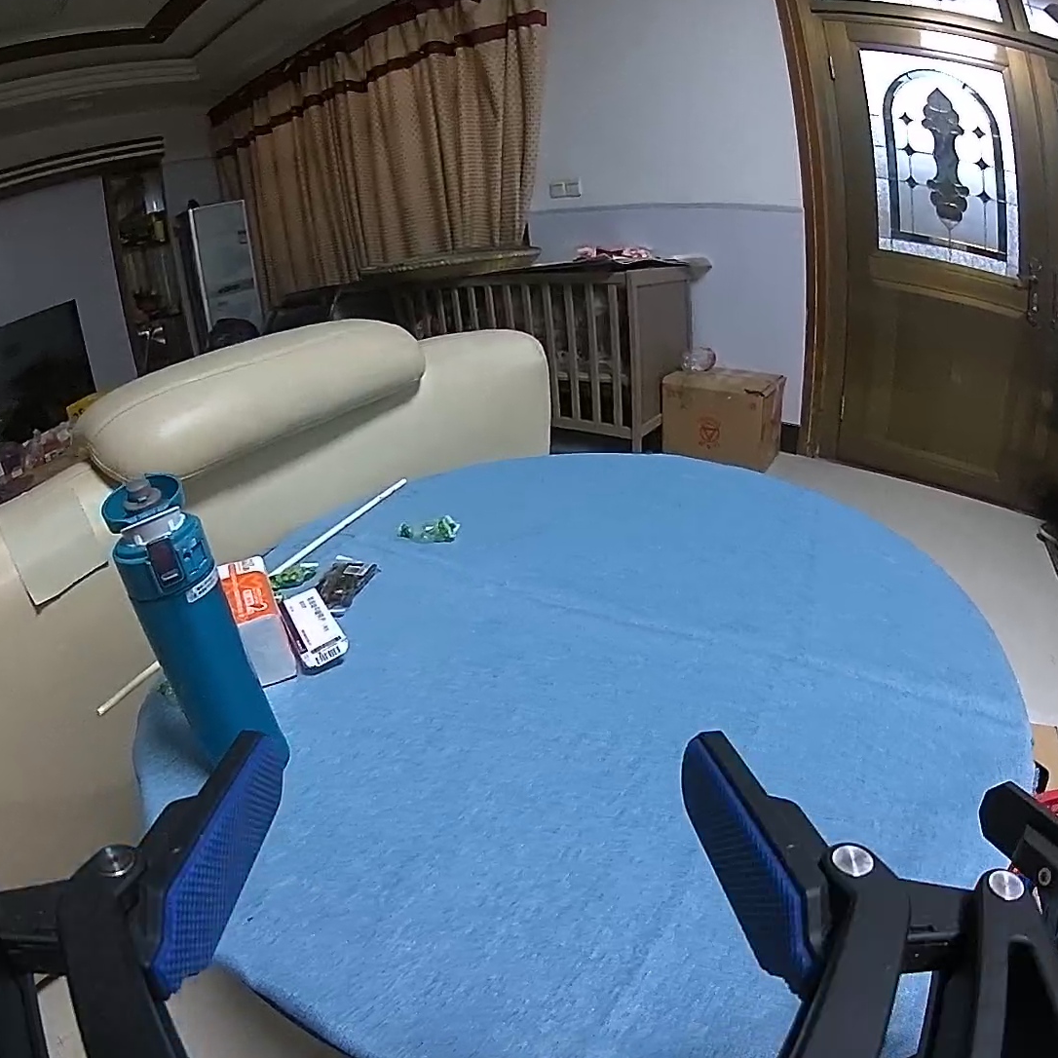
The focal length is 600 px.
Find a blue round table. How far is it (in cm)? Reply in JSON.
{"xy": [625, 653], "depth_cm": 49.8}
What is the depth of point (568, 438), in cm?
243.7
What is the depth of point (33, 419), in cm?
283.6
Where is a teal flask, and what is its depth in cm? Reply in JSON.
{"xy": [192, 614], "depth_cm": 32.0}
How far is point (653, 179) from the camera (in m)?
2.189
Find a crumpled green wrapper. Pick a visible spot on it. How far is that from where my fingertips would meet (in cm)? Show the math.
Where the fingertips would meet: at (474, 738), depth ≈ 13.1 cm
Crumpled green wrapper: at (431, 528), depth ≈ 72.6 cm
Ahead = object depth - fingertip depth = 72.6 - 13.1 = 59.5 cm
Right of the fingertips ≈ -5.4 cm
Down from the fingertips ≈ -9.9 cm
Straight-line distance = √(ahead² + right² + down²) = √(59.5² + (-5.4)² + (-9.9)²) = 60.6 cm
